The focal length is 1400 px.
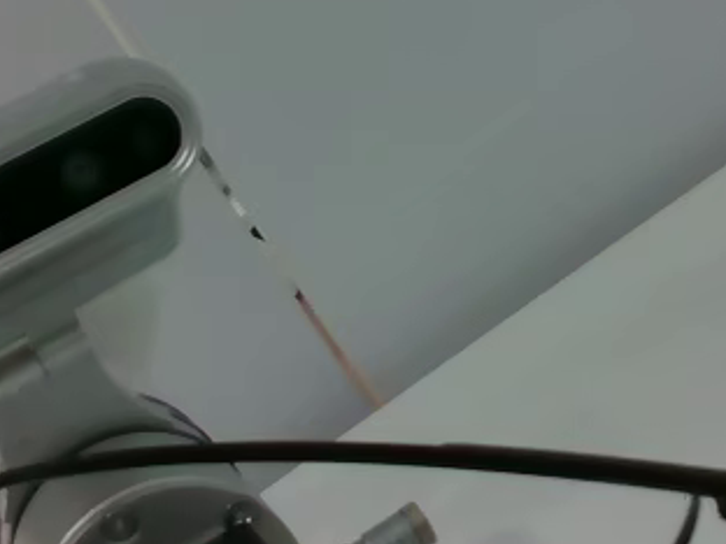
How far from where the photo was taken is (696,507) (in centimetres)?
51.8

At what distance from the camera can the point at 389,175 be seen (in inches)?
29.05

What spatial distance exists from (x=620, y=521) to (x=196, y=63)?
306 millimetres

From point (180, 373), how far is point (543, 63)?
0.826ft

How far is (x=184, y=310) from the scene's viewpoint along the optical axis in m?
0.72

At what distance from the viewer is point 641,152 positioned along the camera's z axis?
778 mm

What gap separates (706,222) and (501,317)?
0.12 metres

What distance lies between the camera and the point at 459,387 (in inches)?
29.48

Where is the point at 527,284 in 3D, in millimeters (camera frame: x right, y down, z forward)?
(91, 7, 778)

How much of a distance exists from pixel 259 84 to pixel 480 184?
5.25 inches

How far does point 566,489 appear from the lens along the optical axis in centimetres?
60.2

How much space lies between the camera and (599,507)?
0.57 metres

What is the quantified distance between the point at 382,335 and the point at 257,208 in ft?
0.33

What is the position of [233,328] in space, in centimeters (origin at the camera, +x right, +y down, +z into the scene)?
(-6.7, 2.9, 73.1)

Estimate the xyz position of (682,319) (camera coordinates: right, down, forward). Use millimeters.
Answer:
(154, 23, 676)

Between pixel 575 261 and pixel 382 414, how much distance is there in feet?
0.46

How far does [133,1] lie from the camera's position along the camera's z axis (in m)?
0.68

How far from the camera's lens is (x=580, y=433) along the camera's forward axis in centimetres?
63.6
